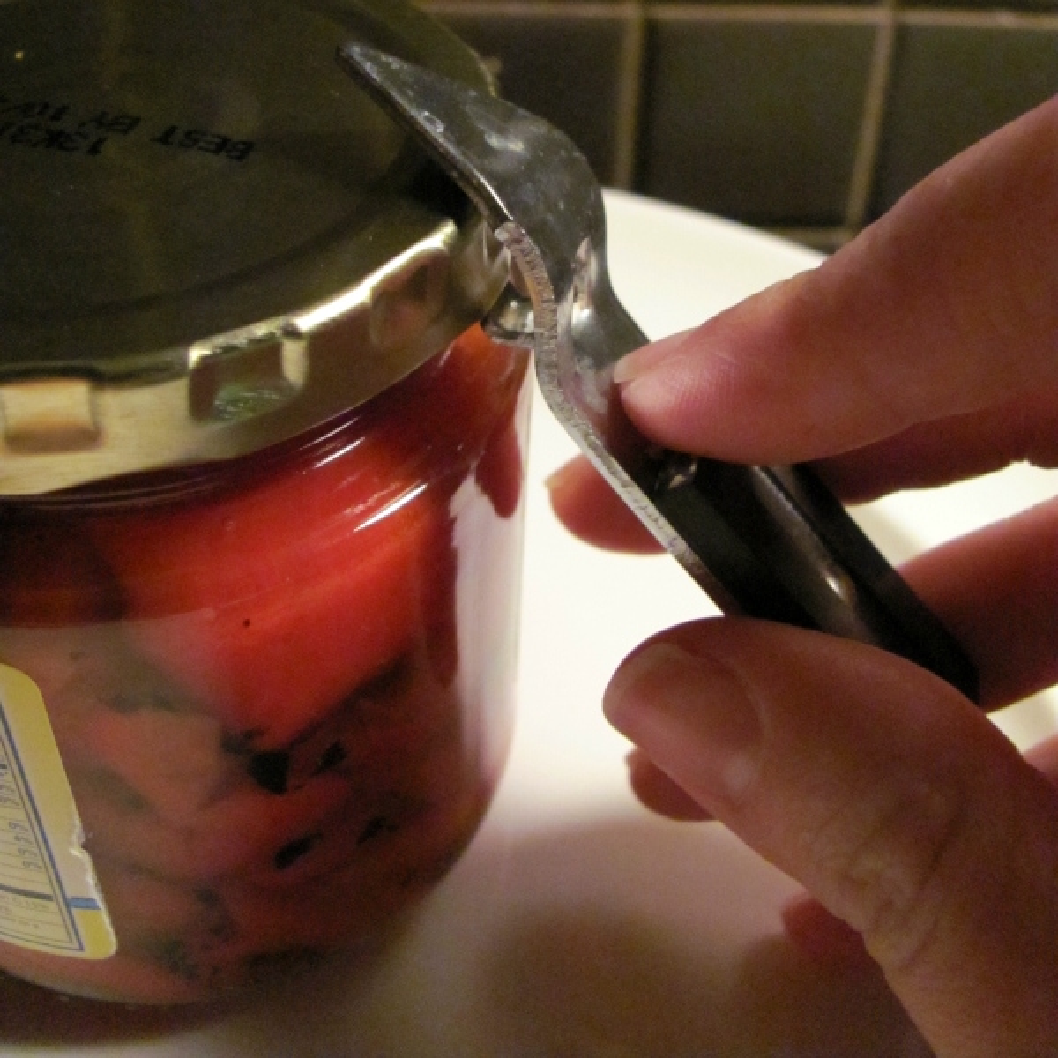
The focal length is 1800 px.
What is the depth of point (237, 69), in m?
0.168
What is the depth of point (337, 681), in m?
0.161
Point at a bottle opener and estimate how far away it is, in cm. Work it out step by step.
Pixel: (582, 346)
Edge pixels: (360, 44), (968, 695)
Size in the image = √((968 - 360)² + (695 - 44)²) = 891 px
Real size ≈ 8.3 cm
Distance = focal length · real size / size in the image = 1800 · 8.3 / 891 = 16.8 cm
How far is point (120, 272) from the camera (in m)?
0.147
